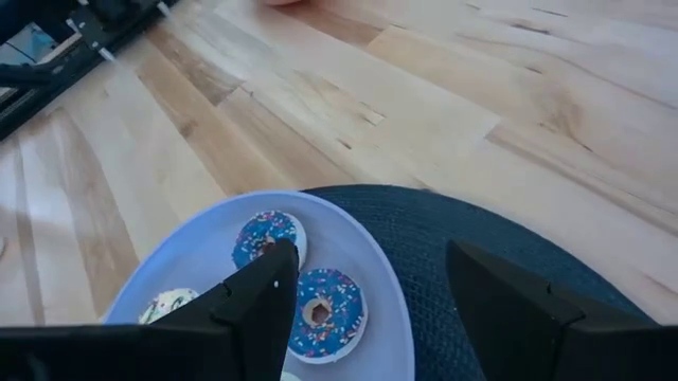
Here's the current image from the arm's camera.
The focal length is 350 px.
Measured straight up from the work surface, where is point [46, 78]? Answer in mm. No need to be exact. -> 22
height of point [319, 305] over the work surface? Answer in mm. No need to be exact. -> 18
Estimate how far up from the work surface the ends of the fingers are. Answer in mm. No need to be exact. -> 92
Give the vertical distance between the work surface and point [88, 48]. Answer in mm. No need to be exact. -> 21
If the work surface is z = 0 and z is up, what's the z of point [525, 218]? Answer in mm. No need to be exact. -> 0
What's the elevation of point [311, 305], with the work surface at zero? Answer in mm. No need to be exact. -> 20
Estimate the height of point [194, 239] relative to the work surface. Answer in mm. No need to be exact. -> 19
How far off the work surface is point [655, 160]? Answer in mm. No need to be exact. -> 0
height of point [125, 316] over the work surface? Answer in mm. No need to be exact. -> 22
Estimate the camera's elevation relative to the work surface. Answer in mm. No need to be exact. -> 193
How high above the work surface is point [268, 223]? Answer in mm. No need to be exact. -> 25
